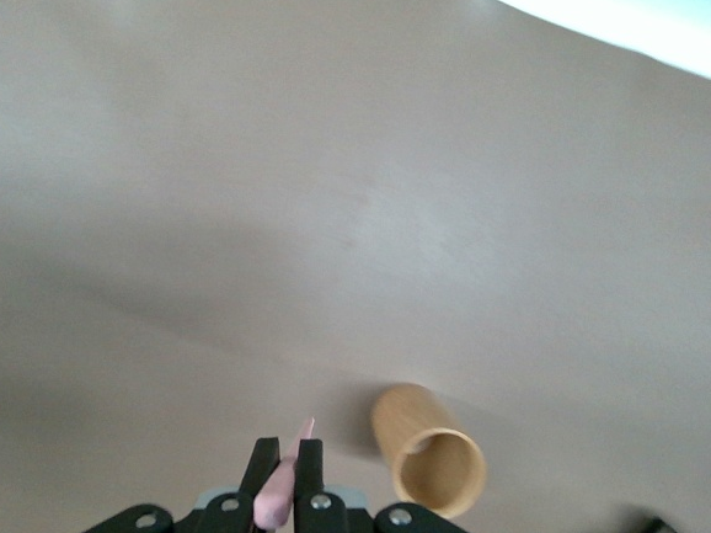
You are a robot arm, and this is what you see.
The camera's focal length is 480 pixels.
The physical length of the holder comes to roughly 14.4 centimetres.
The physical width of the holder comes out to 7.3 centimetres.
The camera depth at the chopstick is 12.5 centimetres.
